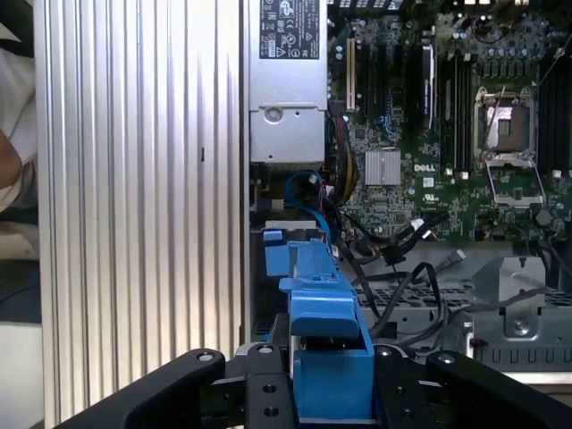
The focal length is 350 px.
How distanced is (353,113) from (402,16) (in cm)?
13.3

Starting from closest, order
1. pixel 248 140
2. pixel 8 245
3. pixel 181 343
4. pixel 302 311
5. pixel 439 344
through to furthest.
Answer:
pixel 302 311, pixel 248 140, pixel 439 344, pixel 181 343, pixel 8 245

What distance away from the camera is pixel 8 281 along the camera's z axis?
2.268 ft

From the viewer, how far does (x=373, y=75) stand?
432mm

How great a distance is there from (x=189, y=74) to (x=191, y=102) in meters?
0.036

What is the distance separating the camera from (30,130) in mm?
519

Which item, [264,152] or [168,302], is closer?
[264,152]

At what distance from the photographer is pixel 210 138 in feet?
1.517

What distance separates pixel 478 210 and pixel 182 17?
454mm

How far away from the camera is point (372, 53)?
0.431m

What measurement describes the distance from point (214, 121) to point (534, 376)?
439 millimetres

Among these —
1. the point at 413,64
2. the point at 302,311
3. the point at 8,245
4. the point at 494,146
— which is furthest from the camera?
the point at 8,245

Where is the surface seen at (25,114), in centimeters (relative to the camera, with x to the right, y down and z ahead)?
(-39.2, -15.6, 52.3)

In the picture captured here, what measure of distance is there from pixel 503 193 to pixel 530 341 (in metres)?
0.178

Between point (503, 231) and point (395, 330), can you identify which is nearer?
point (395, 330)

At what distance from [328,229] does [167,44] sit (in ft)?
1.063

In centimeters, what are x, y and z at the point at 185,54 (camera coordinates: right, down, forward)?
(-13.2, -21.4, 45.7)

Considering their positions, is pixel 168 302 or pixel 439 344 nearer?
pixel 439 344

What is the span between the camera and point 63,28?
0.453 m

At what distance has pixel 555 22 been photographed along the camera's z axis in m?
0.430

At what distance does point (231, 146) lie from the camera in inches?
18.24

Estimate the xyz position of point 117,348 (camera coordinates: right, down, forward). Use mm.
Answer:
(-228, 175, 473)

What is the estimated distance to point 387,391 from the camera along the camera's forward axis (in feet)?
0.306
